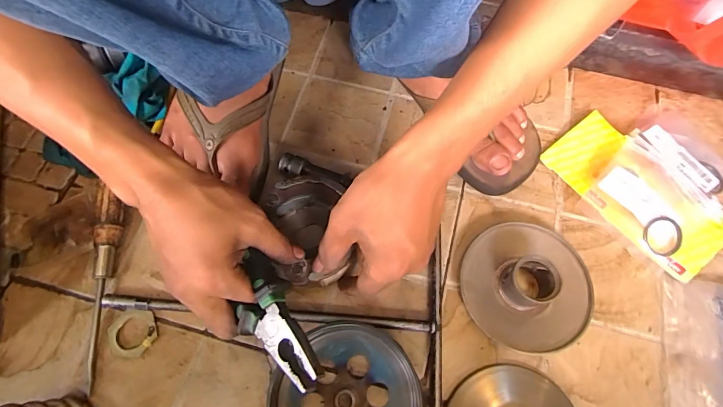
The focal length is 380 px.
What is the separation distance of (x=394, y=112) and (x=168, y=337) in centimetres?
32.2

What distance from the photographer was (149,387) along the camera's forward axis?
32.5 centimetres

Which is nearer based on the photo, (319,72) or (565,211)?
(565,211)

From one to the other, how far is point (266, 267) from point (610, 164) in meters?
0.36

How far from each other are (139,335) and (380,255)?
0.784 feet

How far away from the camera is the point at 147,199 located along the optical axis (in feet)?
0.89

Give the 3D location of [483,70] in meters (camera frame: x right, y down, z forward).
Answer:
(0.077, -0.084, 0.242)

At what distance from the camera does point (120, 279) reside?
14.27 inches

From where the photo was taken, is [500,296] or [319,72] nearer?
[500,296]

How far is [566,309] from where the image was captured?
34.8 centimetres

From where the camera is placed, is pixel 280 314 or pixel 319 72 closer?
pixel 280 314

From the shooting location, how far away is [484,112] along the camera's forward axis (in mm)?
244

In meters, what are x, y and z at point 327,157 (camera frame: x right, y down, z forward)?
(-0.037, -0.050, 0.413)

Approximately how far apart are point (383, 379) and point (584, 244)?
9.40 inches

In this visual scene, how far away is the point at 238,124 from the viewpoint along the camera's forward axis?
1.228ft

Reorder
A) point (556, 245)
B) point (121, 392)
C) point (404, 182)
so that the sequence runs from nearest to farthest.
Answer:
point (404, 182), point (121, 392), point (556, 245)

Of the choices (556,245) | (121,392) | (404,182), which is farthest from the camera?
(556,245)

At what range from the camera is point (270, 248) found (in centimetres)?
30.2

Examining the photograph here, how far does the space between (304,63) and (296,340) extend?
0.33 metres

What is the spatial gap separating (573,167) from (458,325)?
213mm

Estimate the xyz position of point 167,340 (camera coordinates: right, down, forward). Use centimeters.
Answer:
(-17.3, 12.2, 34.1)

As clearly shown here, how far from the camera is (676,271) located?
36.5cm

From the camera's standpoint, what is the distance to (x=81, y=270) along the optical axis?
36.6cm
